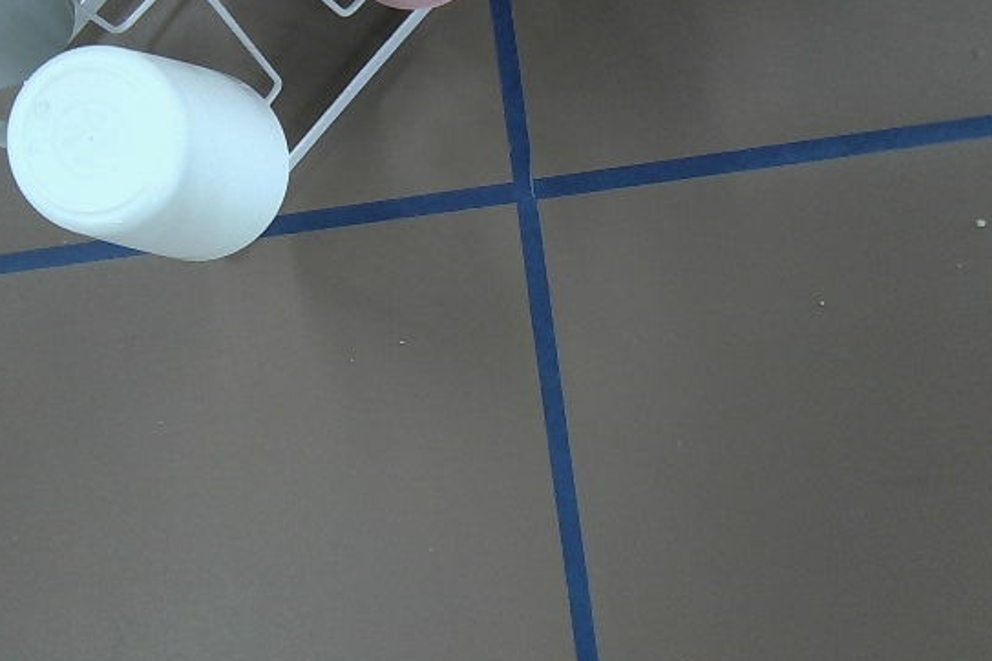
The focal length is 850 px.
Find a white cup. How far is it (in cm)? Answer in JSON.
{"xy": [143, 150], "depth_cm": 25.1}
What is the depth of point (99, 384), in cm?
42.4
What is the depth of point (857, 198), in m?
0.382
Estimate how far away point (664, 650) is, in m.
0.392
